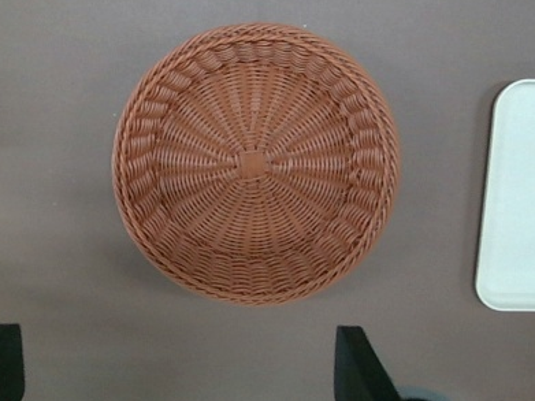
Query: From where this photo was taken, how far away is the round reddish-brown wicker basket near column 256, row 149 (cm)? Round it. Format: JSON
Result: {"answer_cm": 58}
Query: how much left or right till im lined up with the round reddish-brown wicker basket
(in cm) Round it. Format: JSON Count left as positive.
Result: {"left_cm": -5}
